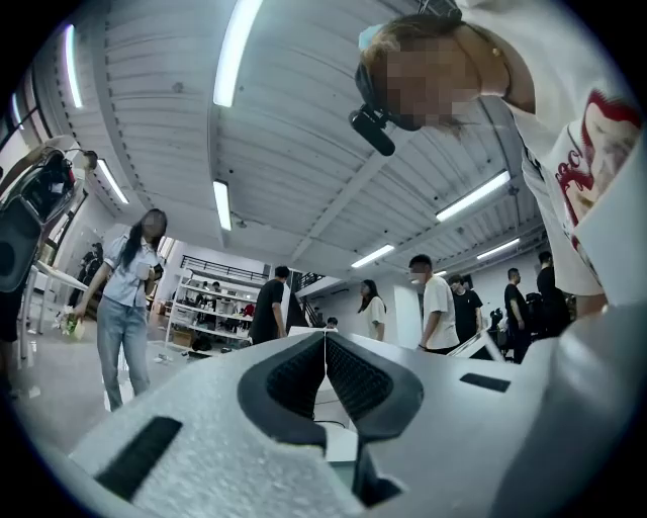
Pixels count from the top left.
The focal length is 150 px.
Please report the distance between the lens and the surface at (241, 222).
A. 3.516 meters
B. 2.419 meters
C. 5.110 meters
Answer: B
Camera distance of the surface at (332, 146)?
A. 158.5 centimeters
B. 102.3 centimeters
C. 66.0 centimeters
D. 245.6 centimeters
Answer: A
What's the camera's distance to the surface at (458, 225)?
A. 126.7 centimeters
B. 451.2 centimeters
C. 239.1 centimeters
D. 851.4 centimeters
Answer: C
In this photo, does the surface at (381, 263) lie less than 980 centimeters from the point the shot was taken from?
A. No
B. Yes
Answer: B
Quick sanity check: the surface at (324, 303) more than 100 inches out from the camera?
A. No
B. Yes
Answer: B
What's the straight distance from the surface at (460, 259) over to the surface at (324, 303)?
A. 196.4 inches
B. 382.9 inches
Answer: A
